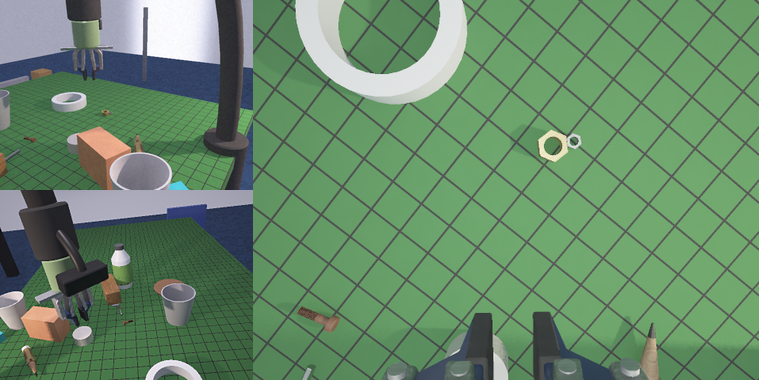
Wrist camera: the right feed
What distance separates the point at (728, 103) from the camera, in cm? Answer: Its depth is about 22.7 cm.
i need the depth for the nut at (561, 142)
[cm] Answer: About 21.9 cm.
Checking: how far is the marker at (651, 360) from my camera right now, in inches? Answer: Approximately 8.9 in.
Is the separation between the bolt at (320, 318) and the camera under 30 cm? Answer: Yes.
